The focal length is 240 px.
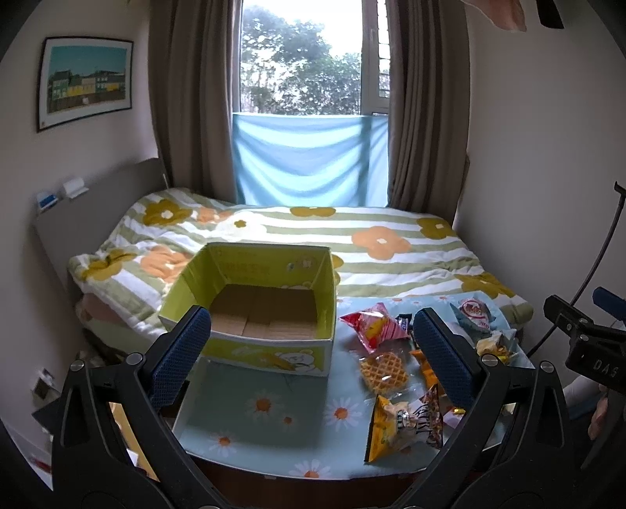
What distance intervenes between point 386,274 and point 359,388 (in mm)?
671

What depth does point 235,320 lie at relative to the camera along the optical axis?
507mm

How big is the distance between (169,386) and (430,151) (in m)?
1.719

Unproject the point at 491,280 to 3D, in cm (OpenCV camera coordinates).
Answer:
(78.9, 17.4, 83.8)

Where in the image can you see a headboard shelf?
[63,196]

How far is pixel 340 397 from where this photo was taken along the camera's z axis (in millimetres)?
358

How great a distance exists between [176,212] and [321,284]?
118.7 cm

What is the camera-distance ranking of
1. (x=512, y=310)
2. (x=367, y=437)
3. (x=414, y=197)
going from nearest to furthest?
(x=367, y=437) → (x=512, y=310) → (x=414, y=197)

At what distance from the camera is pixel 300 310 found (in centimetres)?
54.6

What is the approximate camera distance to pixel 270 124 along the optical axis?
4.866ft

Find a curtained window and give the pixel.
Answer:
(305, 59)

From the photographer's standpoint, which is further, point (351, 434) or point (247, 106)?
point (247, 106)

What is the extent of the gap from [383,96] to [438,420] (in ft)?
5.730

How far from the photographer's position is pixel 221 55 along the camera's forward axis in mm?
1127

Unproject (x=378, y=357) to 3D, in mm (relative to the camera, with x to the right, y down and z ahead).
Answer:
(127, 227, 417)

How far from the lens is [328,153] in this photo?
1552 mm

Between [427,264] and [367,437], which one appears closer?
[367,437]

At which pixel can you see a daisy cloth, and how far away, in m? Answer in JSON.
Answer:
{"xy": [274, 411], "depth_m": 0.336}

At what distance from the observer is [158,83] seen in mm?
1220

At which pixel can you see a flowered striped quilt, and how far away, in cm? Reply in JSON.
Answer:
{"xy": [313, 235], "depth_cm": 126.5}

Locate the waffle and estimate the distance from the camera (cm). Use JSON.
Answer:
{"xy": [384, 372], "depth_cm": 38.2}

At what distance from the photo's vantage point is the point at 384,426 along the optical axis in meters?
0.280

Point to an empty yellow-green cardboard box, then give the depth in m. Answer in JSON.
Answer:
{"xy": [250, 309], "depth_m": 0.540}
